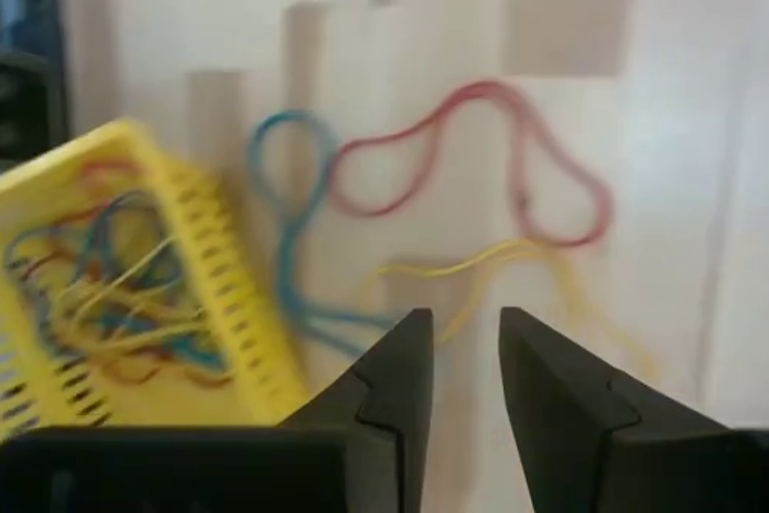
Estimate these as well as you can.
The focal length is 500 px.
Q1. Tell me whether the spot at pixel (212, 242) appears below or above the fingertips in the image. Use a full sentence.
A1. In the image, the spot at pixel (212, 242) is above the fingertips.

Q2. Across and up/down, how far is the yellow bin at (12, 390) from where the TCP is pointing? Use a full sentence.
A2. To line the gripper up with the yellow bin at (12, 390), it should move 6.7 inches to the left and 2.6 inches down.

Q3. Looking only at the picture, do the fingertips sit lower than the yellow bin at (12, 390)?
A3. No.

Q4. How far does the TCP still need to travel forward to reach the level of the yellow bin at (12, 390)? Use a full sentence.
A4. In the pointing direction, the distance still to close between the jaws and the yellow bin at (12, 390) is 2.5 inches.

